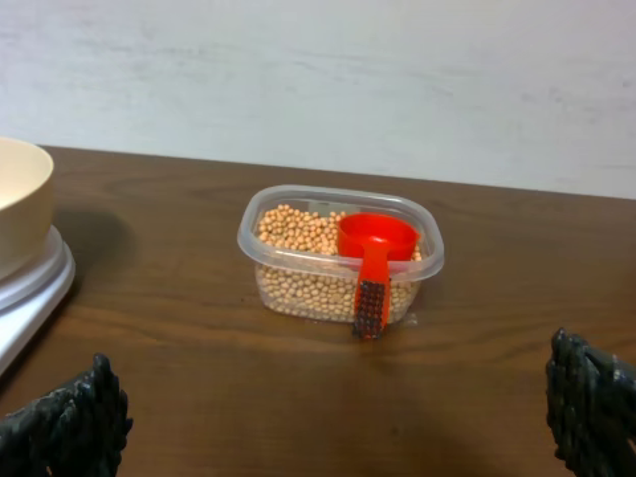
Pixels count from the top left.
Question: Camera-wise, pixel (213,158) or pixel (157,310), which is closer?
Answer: pixel (157,310)

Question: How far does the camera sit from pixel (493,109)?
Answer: 56.4 centimetres

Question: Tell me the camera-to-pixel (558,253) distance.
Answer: 48.0 centimetres

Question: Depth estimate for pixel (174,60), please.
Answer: 53.4 centimetres

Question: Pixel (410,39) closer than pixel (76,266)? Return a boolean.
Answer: false

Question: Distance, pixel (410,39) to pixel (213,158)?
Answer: 30.1 centimetres

